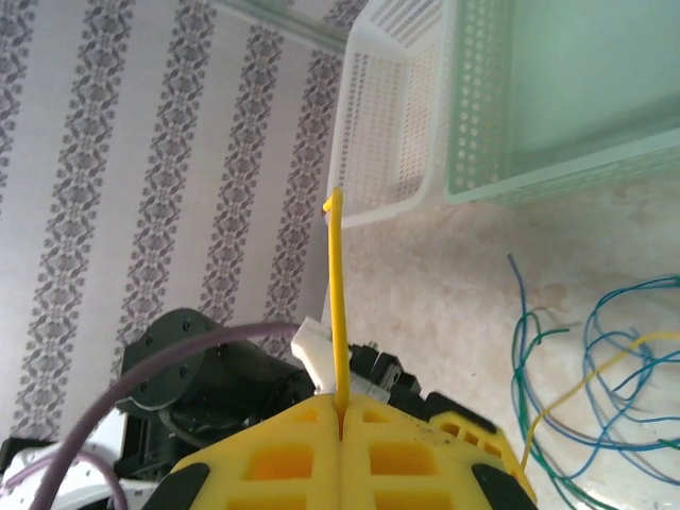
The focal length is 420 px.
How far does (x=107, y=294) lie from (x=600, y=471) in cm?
76.2

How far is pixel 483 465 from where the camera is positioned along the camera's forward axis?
6.3 cm

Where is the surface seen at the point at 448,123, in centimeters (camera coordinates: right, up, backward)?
(11.4, 14.3, -43.8)

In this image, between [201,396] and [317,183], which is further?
[317,183]

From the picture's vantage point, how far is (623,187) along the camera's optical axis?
1.150 ft

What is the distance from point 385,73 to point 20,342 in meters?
0.760

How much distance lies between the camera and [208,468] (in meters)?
0.063

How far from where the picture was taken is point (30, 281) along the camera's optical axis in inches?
27.43

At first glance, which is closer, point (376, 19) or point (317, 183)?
point (376, 19)

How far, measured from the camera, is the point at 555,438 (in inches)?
14.52

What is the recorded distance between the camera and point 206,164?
0.803m

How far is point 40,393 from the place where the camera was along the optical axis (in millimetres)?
717

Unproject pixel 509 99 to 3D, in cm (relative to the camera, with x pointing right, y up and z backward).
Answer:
(19.4, 18.3, -47.6)

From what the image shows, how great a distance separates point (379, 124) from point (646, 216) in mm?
435

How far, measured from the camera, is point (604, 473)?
1.075 ft

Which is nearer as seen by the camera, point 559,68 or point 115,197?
point 559,68

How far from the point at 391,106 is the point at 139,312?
1.913 ft

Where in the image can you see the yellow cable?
(336, 296)
